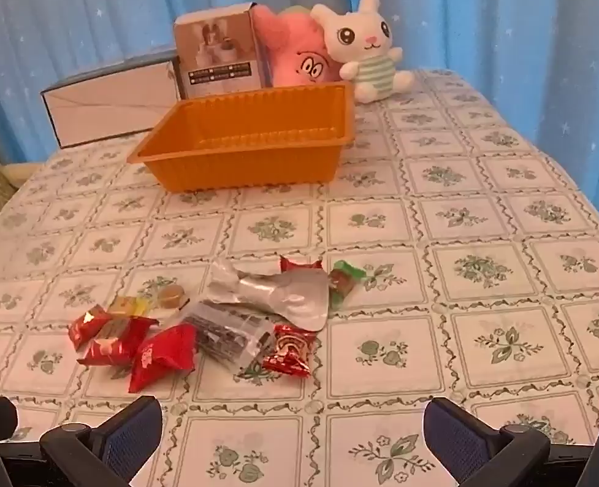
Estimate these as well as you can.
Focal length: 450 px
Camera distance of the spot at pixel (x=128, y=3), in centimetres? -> 98.8 cm
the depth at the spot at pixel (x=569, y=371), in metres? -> 0.295 m
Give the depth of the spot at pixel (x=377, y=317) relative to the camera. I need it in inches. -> 14.6 in
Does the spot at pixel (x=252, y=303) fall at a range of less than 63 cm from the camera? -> yes
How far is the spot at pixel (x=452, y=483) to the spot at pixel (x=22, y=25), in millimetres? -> 1524 mm
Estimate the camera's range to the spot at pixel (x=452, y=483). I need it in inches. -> 9.7 in
